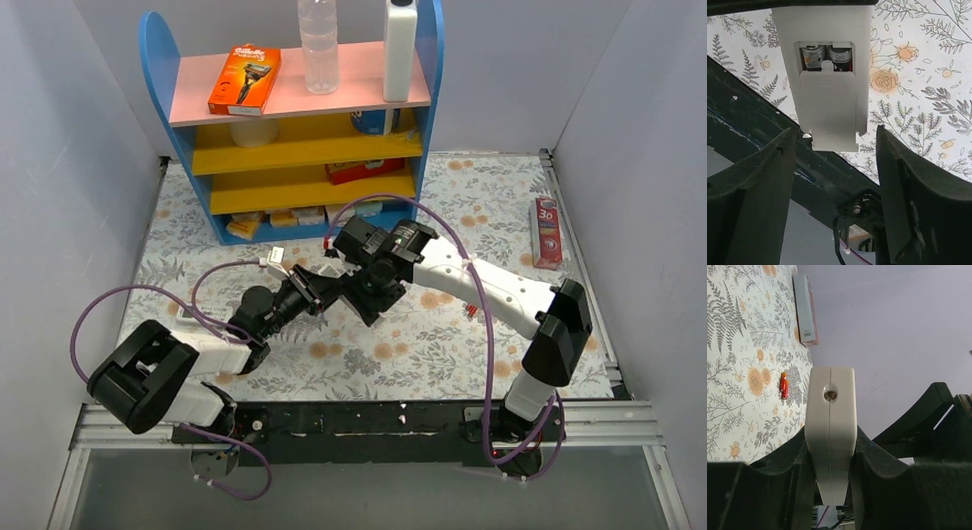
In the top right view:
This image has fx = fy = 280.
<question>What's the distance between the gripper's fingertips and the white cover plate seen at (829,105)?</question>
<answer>0.9 in.</answer>
